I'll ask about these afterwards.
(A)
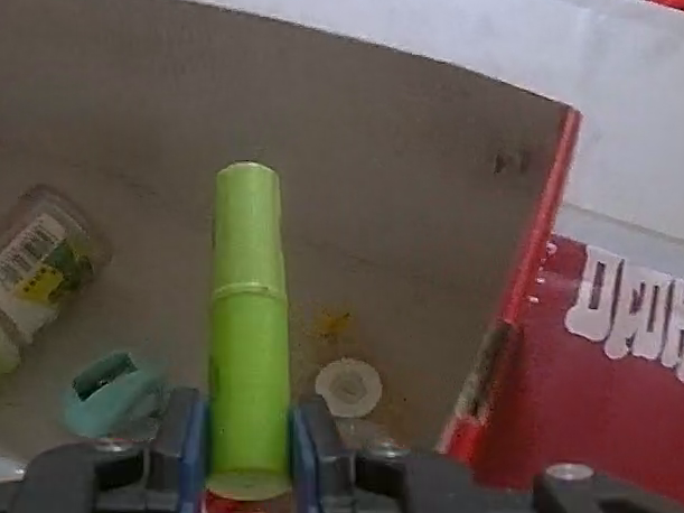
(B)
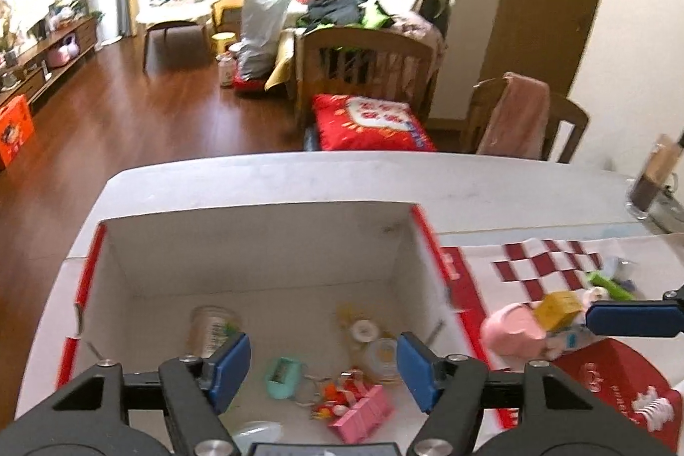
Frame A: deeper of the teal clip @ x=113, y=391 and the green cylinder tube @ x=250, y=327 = the teal clip
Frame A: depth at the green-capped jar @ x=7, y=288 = 11.7 inches
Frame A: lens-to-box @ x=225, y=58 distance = 11.8 inches
